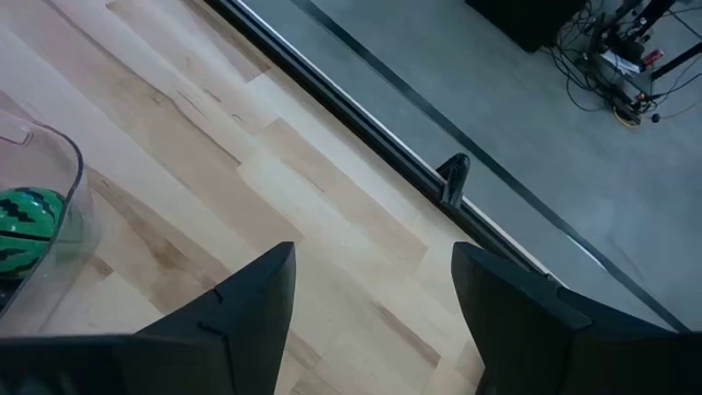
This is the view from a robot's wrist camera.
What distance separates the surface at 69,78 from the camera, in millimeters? 335 millimeters
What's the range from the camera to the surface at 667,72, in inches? 105.7 inches
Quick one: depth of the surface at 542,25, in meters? 2.219 meters
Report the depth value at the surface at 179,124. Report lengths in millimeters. 355 millimeters
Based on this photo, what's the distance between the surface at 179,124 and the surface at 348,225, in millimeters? 198 millimeters
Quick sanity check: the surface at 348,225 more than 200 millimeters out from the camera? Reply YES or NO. YES
